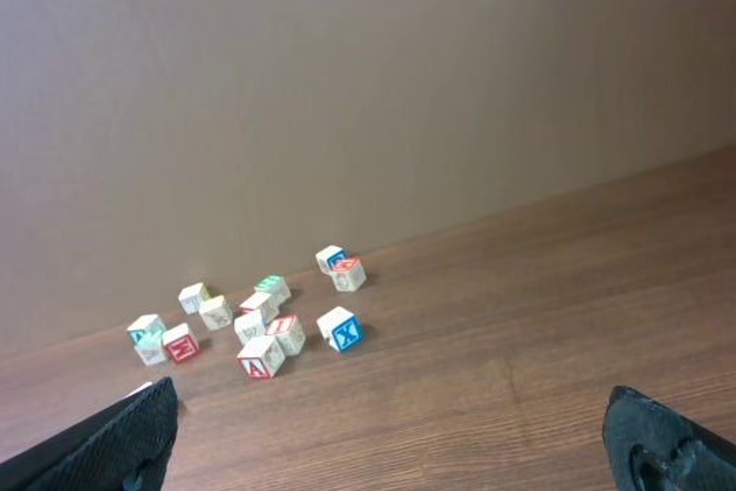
Prompt: Looking at the image, does the pale cube seen at <261, 356> sit to the right of the end effector? Write 1 for yes and 0 for no.
Response: 0

Prompt: How far must you still advance to be level with the pale cube seen at <261, 356>? I need it in m.
Response: About 0.269 metres.

